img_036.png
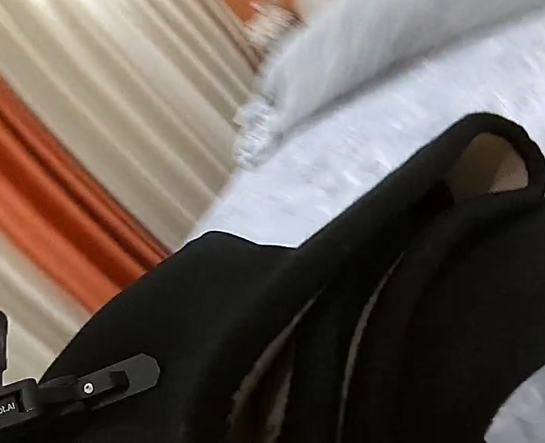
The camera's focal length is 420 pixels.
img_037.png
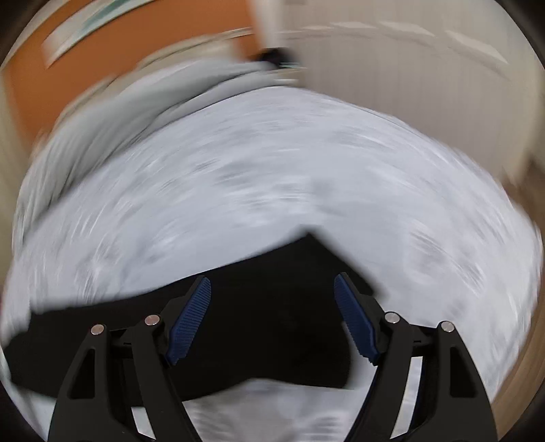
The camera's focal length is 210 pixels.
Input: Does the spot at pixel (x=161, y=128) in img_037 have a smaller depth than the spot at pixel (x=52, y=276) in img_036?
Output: Yes
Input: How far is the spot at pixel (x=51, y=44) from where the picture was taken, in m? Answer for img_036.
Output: 1.67 metres
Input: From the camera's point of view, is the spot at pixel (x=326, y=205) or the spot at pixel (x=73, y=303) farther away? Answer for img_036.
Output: The spot at pixel (x=73, y=303)
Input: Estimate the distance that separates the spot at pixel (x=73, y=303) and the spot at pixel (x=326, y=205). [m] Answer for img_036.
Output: 1.25 metres
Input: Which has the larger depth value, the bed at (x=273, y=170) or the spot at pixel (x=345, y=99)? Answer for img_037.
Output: The spot at pixel (x=345, y=99)
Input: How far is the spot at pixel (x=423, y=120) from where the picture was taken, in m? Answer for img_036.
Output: 0.73 metres
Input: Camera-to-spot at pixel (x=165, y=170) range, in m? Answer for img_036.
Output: 1.93 metres
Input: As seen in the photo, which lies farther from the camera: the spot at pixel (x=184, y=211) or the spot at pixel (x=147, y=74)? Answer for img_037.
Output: The spot at pixel (x=147, y=74)
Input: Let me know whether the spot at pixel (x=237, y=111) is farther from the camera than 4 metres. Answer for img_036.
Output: No
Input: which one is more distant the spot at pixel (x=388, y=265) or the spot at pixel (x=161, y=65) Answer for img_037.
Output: The spot at pixel (x=161, y=65)
